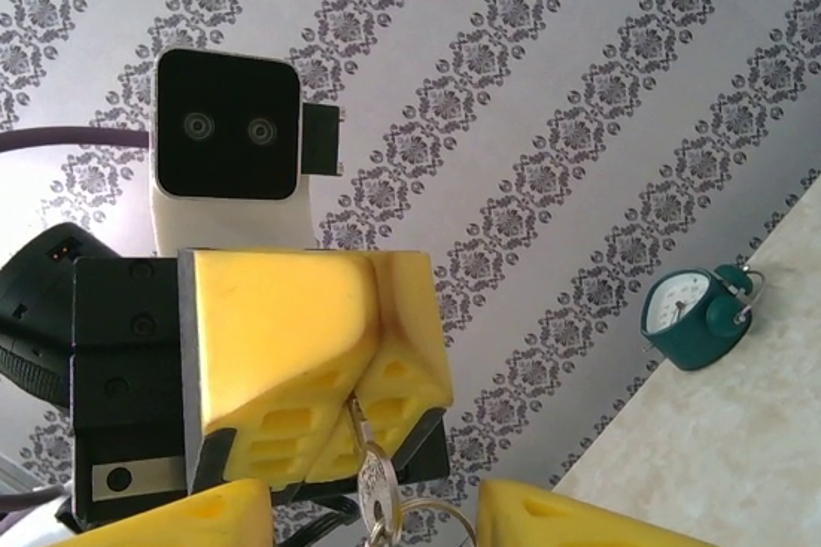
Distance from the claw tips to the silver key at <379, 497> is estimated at 0.3 centimetres.
